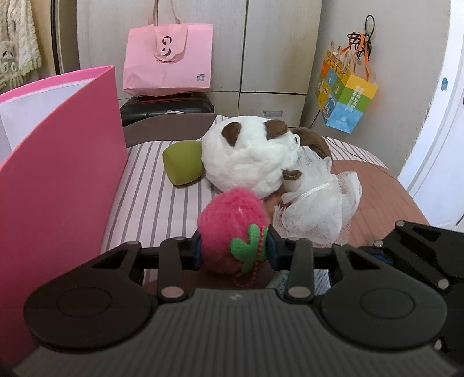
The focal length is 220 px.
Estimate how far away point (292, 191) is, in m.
0.171
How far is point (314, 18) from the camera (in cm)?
72.5
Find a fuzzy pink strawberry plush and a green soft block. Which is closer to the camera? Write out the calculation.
Fuzzy pink strawberry plush: pixel (232, 229), depth ≈ 11.9 cm
Green soft block: pixel (184, 162), depth ≈ 19.0 cm
Compare the depths: 11.9 < 19.0
Answer: fuzzy pink strawberry plush
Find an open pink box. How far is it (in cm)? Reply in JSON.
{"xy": [58, 174], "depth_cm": 9.0}
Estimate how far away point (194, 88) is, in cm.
69.5
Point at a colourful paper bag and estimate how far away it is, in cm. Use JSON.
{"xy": [345, 96], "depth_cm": 55.1}
